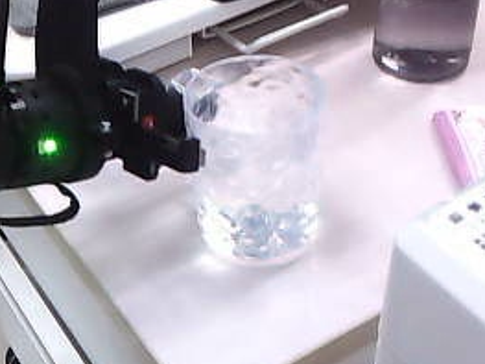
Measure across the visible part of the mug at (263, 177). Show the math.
Physical size ≈ 12.0 cm
Edges: (246, 56), (275, 263)
Apparent size = sqrt((275 - 246)^2 + (263 - 56)^2) = 209 px
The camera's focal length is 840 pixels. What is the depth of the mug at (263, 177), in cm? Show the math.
Distance = focal length * physical size / apparent size = 840 * 12.0 / 209 = 48.2 cm
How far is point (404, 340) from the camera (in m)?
0.230
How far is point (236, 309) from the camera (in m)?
0.465
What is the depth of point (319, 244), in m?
0.497
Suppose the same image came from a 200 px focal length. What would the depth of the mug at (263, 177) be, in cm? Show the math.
Distance = focal length * physical size / apparent size = 200 * 12.0 / 209 = 11.5 cm
